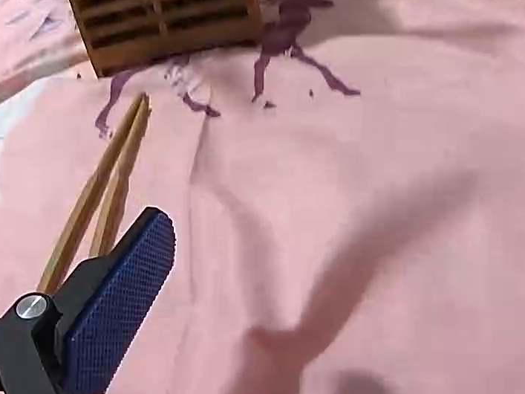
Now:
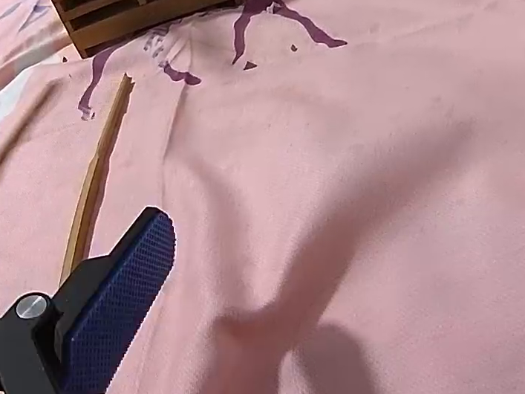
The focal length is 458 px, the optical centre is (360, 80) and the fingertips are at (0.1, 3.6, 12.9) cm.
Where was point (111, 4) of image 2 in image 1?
[133, 29]
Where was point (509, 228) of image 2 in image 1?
[507, 270]
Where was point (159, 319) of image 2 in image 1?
[186, 328]
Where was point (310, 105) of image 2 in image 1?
[328, 148]
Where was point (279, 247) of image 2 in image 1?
[303, 273]
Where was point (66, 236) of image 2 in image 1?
[85, 247]
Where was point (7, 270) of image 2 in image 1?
[17, 274]
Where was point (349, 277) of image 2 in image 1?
[364, 303]
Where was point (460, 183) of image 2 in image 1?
[464, 227]
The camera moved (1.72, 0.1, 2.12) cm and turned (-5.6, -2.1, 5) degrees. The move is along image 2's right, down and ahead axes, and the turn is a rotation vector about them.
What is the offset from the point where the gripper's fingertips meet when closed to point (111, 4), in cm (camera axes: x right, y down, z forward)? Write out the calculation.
Match in image 1: (133, 29)
Lens distortion: too large to triangulate
Depth by eye ≈ 29.6 cm
Right of the camera ≈ -18.3 cm
Down from the camera ≈ -5.6 cm
From the fingertips = (right, down, depth) - fingertips = (-18.3, -5.6, 29.6) - (0.1, 3.6, 12.9) = (-18.4, -9.2, 16.7) cm
Would closing now pinch that exact spot? no
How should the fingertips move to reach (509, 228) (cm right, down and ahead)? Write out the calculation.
Match in image 1: (507, 270)
Lens distortion: too large to triangulate
Depth by eye ≈ 13.9 cm
Right of the camera ≈ 4.9 cm
Down from the camera ≈ 4.9 cm
From the fingertips = (right, down, depth) - fingertips = (4.9, 4.9, 13.9) - (0.1, 3.6, 12.9) = (4.8, 1.3, 1.0) cm
Would closing now pinch that exact spot? maybe
